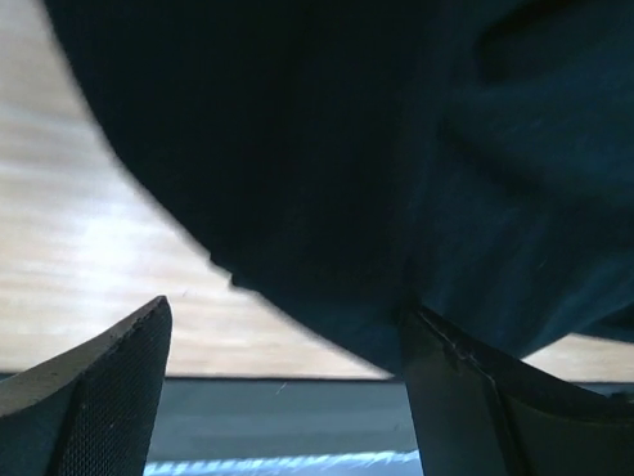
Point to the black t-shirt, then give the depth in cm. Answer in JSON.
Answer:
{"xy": [401, 129], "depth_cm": 12.8}

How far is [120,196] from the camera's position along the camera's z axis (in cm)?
15.9

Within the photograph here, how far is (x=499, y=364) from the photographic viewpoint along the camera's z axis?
3.73 inches

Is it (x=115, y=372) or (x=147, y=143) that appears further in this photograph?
(x=147, y=143)

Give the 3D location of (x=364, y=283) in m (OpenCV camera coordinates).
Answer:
(0.013, 0.013, 0.142)

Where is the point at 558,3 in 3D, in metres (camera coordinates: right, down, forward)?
(0.063, -0.061, 0.134)

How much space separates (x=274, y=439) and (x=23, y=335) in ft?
0.624

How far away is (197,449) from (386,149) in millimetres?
266

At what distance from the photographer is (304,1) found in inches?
4.45

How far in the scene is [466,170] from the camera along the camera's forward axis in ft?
0.569

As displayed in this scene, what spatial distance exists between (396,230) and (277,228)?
0.106 feet

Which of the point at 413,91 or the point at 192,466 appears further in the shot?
the point at 192,466

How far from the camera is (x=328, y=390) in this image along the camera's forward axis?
304mm

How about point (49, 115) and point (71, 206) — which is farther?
point (71, 206)

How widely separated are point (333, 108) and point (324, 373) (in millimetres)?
197

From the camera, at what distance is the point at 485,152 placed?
0.557 feet

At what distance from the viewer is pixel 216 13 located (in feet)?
0.370

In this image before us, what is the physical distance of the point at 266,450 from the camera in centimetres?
34.9
